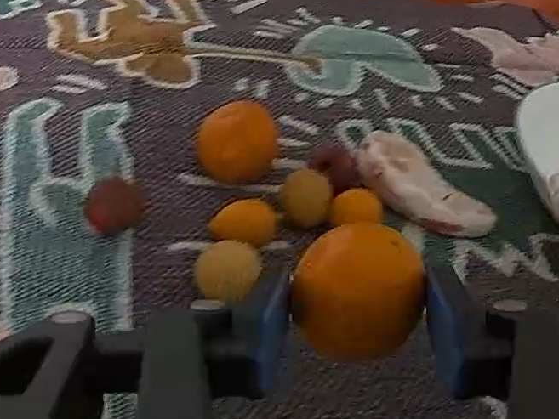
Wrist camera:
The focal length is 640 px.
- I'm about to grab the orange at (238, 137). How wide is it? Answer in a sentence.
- The real-world width of the orange at (238, 137) is close to 4.0 cm.
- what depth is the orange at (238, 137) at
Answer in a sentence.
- The distance from the camera to the orange at (238, 137) is 30.1 cm.
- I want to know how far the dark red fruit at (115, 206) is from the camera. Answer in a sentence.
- Seen from the camera, the dark red fruit at (115, 206) lies at a depth of 25.5 cm.
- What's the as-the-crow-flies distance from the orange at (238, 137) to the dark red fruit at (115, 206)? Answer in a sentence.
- The direct distance between the orange at (238, 137) and the dark red fruit at (115, 206) works out to 7.1 cm.
